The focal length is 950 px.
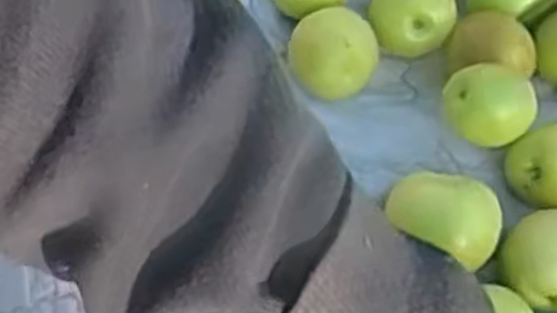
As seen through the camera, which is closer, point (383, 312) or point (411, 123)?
point (383, 312)

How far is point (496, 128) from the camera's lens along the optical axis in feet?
1.290

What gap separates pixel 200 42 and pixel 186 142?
0.082 feet

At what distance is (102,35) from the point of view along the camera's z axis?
205mm

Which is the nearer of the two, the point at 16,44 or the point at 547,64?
the point at 16,44

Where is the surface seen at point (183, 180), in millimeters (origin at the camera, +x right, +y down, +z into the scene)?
(-22, 5, 216)

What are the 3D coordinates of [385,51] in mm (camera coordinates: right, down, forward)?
(47, -47, 436)

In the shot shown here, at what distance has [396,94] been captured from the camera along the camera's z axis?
43.2cm

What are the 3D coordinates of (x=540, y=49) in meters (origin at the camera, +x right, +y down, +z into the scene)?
(0.112, -0.046, 0.426)

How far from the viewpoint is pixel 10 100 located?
0.661 feet

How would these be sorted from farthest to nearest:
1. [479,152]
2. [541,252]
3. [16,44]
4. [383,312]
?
[479,152], [541,252], [383,312], [16,44]

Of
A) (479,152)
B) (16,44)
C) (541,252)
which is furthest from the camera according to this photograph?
(479,152)

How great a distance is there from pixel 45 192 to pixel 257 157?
4.9cm

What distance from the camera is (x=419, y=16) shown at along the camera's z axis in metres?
0.415

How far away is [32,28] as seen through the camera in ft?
0.658

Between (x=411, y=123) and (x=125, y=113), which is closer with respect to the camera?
(x=125, y=113)

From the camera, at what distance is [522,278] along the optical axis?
0.374 m

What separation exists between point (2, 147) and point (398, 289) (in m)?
0.101

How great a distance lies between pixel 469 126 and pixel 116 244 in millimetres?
214

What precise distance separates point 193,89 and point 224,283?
0.146 ft

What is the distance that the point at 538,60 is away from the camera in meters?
0.426

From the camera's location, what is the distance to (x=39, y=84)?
203mm

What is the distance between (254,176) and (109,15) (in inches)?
1.92
